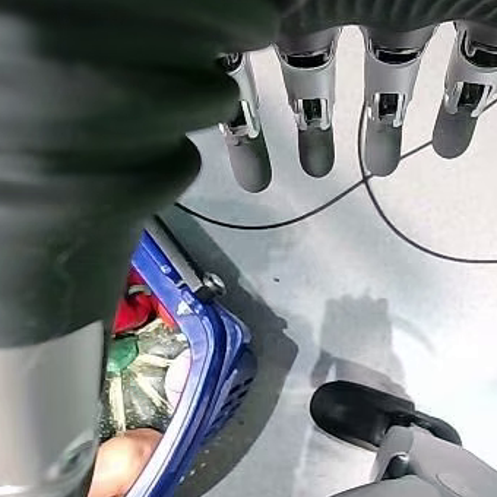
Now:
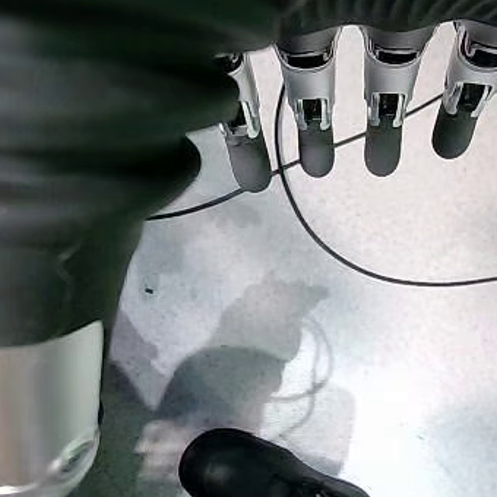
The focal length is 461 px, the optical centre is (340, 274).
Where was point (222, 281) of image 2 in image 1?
[328, 269]
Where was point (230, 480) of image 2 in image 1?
[347, 414]
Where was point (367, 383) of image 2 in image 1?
[446, 343]
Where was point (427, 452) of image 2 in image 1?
out of view
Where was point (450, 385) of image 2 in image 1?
out of view
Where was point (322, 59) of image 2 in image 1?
on the gripper
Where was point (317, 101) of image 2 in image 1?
on the gripper
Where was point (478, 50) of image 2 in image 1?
on the gripper
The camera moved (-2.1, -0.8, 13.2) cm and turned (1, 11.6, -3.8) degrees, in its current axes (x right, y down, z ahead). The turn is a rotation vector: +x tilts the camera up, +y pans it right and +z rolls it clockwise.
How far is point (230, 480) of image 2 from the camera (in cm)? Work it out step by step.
Same point in image 1: (347, 414)
Lens distortion: small
Without the rotation = (347, 414) rotated by (-1, -11.6, 3.8) degrees = (243, 423)
Disparity in y = 423 - 480 = -57 px
Pixels from centre = 423 - 274 = 149 px
Depth = (focal length * move down - pixels from centre * move ahead) / disparity = (461 * (-0.8) - 149 * 13.2) / (-57) = (-368.8 - 1966.8) / (-57) = -2335.6 / (-57) = 41.0 cm
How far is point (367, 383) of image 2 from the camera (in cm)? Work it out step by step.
Same point in image 1: (446, 343)
Lens distortion: small
Without the rotation = (446, 343) rotated by (-1, -11.6, 3.8) degrees = (346, 353)
Disparity in y = 353 - 383 = -30 px
Pixels from centre = 353 - 274 = 79 px
Depth = (focal length * move down - pixels from centre * move ahead) / disparity = (461 * (-0.8) - 79 * 13.2) / (-30) = (-368.8 - 1042.8) / (-30) = -1411.6 / (-30) = 47.1 cm
